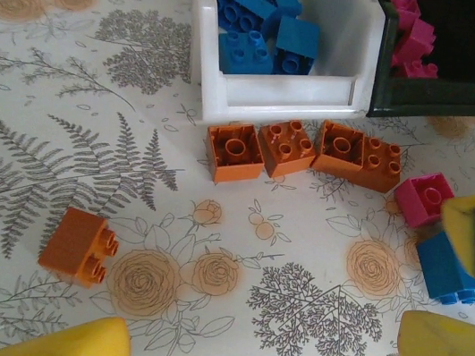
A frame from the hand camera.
<question>Is the gripper's aim off the lone orange brick located at x=77, y=246 by no more than 0.04 metres? Reply YES or NO.</question>
<answer>NO.</answer>
<question>Project the fingertip-to-lone orange brick located at x=77, y=246 vector onto the approach axis: how long is it? Give it in meters. No need to be exact.</question>
<answer>Along the tool axis, the lone orange brick located at x=77, y=246 sits beyond the tool tip by 0.07 metres.</answer>
